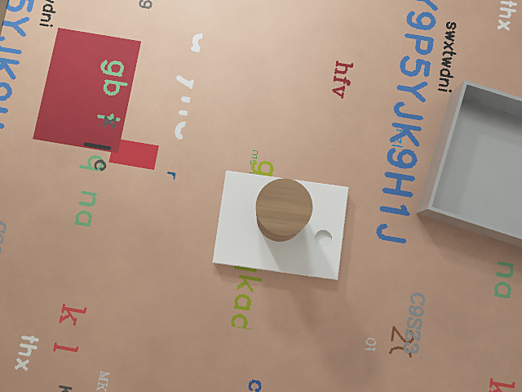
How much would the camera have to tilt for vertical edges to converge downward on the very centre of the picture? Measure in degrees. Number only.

8

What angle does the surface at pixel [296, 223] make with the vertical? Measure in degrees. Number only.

90

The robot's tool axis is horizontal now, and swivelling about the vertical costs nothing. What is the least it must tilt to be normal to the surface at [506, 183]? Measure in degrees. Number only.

90

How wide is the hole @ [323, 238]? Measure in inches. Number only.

0.4

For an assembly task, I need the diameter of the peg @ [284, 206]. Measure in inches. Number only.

1.1

